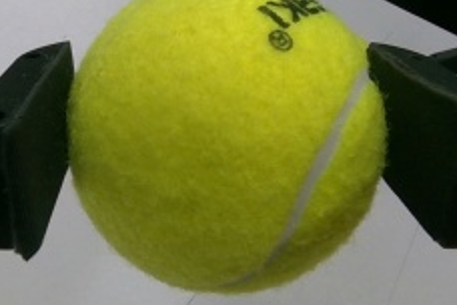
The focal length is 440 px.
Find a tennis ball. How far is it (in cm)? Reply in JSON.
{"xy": [227, 115], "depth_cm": 7.6}
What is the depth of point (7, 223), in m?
0.080
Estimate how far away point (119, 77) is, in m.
0.084
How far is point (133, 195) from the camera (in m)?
0.084
